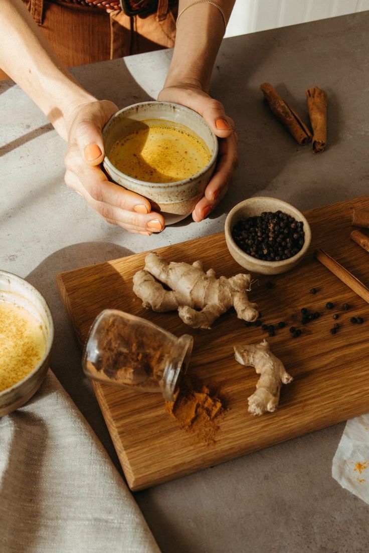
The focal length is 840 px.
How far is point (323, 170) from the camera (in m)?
0.947
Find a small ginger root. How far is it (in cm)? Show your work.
Location: (192, 291)
Opposite edges: (133, 278), (255, 306)
Span in the image = sqrt((255 - 133)^2 + (306 - 278)^2) = 125 px
Real span ≈ 11.7 cm
Depth = focal length * real span / span in the image = 840 * 11.7 / 125 = 78.6 cm
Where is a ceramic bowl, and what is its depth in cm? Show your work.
Location: (163, 192)
Opposite edges: (135, 104), (190, 213)
Span in the image = sqrt((190 - 135)^2 + (213 - 104)^2) = 122 px
Real span ≈ 11.9 cm
Depth = focal length * real span / span in the image = 840 * 11.9 / 122 = 81.9 cm
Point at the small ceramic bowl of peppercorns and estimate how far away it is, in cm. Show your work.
Location: (266, 235)
Opposite edges: (225, 223), (309, 245)
Span in the image = sqrt((309 - 225)^2 + (245 - 223)^2) = 87 px
Real span ≈ 8.3 cm
Depth = focal length * real span / span in the image = 840 * 8.3 / 87 = 80.1 cm
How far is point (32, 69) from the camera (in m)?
0.927
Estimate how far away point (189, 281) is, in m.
0.790
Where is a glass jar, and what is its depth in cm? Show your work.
Location: (135, 354)
Opposite edges: (88, 339), (186, 369)
Span in the image = sqrt((186 - 88)^2 + (369 - 339)^2) = 102 px
Real span ≈ 8.7 cm
Depth = focal length * real span / span in the image = 840 * 8.7 / 102 = 71.6 cm
